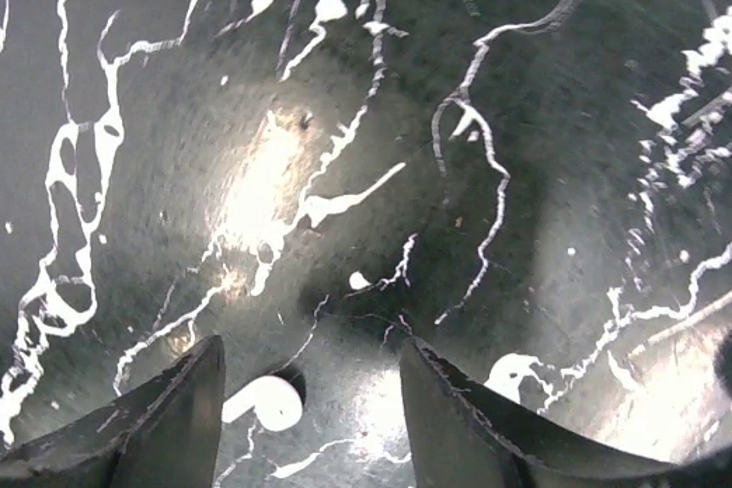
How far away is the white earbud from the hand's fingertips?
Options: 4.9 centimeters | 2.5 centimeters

4.9 centimeters

